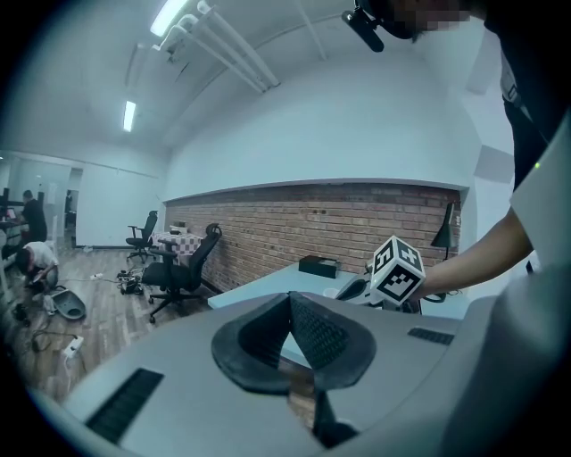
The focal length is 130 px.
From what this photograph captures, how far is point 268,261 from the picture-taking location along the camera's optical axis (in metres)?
1.298

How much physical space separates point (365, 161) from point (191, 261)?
6.311ft

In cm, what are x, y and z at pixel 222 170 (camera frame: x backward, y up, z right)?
(-154.7, 70.5, -80.6)

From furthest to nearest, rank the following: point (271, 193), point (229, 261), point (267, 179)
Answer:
1. point (229, 261)
2. point (271, 193)
3. point (267, 179)

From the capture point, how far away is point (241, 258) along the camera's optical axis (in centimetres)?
148.2

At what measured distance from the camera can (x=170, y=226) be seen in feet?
6.631

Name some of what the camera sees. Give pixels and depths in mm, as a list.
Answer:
- office chair (183,268): 1377 mm

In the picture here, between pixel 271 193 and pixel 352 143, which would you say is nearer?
pixel 352 143

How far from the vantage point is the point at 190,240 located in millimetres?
1717

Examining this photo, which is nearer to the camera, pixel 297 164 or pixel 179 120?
pixel 297 164

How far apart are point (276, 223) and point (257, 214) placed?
257mm

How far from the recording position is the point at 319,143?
0.954 meters

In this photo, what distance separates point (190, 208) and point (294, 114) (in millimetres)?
2340

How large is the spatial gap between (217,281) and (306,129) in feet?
6.894

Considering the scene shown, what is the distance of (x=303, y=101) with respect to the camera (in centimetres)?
103.6

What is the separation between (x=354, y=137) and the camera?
82.3cm

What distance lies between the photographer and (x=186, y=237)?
5.600 feet

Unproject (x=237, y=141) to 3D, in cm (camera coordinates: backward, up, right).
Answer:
(-144.7, 104.6, -59.6)
